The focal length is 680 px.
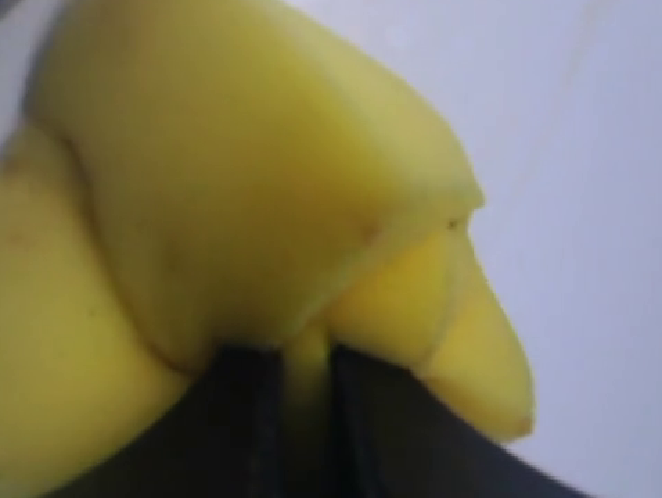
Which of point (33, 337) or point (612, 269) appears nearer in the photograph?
point (33, 337)

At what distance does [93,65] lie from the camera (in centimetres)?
10.1

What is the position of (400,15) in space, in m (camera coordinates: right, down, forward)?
(0.015, -0.048, 0.139)

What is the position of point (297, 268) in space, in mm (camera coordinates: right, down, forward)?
(-5, 3, 97)

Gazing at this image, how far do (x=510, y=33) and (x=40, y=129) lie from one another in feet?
0.36

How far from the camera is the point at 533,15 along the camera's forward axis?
0.16m

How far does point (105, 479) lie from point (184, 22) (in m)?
0.07

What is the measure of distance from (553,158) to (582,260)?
36 millimetres

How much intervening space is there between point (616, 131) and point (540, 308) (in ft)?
0.18

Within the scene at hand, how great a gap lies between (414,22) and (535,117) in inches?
1.87

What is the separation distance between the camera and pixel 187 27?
10.2 centimetres

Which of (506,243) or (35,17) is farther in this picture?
(506,243)

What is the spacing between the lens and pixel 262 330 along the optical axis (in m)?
0.10

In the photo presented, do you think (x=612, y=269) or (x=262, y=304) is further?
(x=612, y=269)

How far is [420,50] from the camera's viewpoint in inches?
5.72

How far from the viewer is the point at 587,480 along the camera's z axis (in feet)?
0.30

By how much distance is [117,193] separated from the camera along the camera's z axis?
0.10m

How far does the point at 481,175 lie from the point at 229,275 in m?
0.09

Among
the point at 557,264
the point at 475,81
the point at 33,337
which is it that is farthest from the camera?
the point at 557,264

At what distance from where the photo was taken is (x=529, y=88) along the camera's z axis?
16.9 cm

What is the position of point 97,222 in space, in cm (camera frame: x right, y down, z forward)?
(-3.5, -0.4, 10.1)

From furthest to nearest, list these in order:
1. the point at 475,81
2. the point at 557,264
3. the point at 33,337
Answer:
1. the point at 557,264
2. the point at 475,81
3. the point at 33,337

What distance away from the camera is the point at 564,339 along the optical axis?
0.10m
